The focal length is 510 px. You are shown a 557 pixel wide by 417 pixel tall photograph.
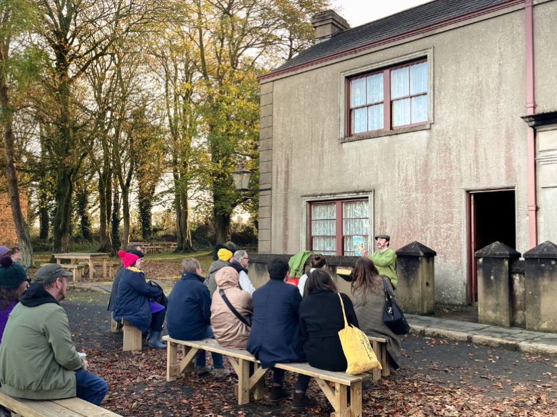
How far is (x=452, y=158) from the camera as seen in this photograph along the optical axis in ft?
38.7

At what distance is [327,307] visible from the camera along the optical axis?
4839 millimetres

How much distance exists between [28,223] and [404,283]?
32475mm

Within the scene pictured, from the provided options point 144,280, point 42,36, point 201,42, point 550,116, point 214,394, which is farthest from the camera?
point 201,42

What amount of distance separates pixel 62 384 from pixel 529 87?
10474mm

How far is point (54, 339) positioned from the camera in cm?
360

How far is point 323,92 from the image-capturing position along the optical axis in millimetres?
14204

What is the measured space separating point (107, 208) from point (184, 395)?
24.7 metres

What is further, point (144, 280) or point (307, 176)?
point (307, 176)

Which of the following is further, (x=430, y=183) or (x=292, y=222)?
(x=292, y=222)

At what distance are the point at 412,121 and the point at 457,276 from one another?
389 cm

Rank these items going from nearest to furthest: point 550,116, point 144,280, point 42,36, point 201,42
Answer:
point 144,280 → point 550,116 → point 42,36 → point 201,42

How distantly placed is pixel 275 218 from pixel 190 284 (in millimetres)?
8842

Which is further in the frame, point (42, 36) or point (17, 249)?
point (42, 36)

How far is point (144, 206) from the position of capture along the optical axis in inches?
1359

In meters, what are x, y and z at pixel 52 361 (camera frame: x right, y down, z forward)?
(-1.70, 1.15, 3.72)

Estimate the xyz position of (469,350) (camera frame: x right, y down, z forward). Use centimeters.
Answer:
(286, 214, 787)

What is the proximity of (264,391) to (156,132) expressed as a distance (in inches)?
879

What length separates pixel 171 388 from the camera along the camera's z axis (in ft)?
19.4

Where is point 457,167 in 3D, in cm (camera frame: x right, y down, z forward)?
(399, -93, 1170)

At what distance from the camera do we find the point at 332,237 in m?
13.8

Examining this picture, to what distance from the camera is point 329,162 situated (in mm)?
13893

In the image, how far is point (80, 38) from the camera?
21316 mm
